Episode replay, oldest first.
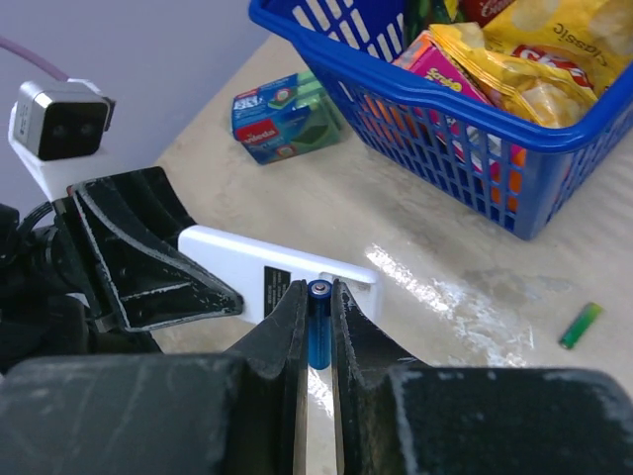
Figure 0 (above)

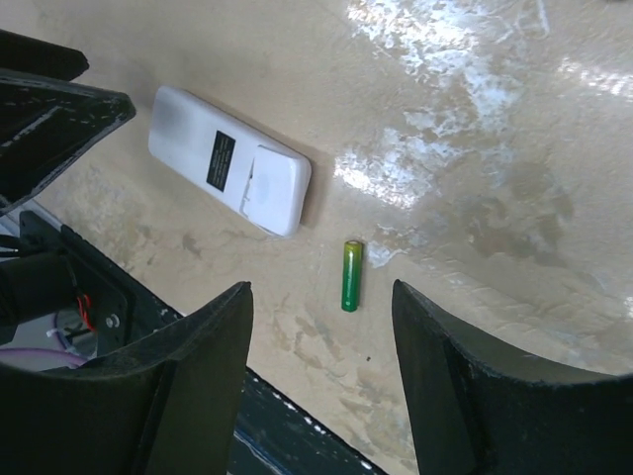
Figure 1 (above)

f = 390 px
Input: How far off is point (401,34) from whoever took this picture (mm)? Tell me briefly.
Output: Point (401,34) sits about 195 millimeters away.
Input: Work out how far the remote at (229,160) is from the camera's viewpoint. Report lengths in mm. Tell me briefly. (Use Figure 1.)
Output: That's 248 millimeters.
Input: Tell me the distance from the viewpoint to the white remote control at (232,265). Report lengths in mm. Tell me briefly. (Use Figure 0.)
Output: Roughly 233 millimeters from the viewpoint.
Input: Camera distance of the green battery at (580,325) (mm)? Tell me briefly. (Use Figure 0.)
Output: About 313 millimeters.
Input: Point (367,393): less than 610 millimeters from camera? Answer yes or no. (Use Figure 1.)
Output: Yes.
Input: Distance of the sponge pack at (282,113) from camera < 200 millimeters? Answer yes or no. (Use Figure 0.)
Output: No.
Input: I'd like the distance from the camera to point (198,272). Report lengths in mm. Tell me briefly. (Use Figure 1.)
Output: About 318 millimeters.
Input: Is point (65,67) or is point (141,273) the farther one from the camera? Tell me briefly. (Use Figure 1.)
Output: The farther one is point (141,273).
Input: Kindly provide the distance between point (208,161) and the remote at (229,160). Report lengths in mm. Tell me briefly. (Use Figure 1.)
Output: Around 19 millimeters.
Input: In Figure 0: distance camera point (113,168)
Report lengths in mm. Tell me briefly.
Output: Looks like 276 millimeters.
